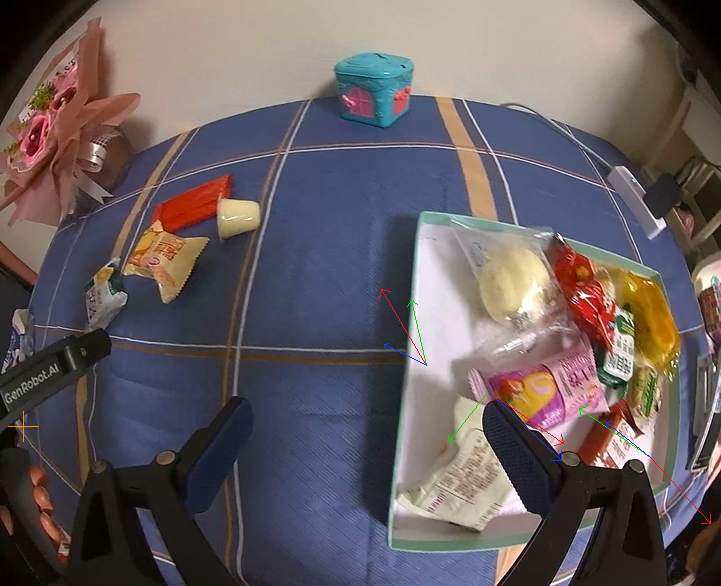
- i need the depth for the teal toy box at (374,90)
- 23.5 centimeters
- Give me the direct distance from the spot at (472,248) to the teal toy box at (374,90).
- 21.9 centimeters
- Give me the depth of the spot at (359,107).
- 26.8 centimeters
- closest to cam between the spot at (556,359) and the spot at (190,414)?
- The spot at (556,359)
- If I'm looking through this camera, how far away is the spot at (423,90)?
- 31.4 centimeters
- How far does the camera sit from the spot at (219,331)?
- 20.5 centimeters
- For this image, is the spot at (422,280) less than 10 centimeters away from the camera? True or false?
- False
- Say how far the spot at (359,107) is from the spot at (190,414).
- 37.1 centimeters
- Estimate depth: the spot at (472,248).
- 19.1 centimeters
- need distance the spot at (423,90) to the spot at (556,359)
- 41.4 centimeters
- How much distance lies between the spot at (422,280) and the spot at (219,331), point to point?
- 16.7 centimeters
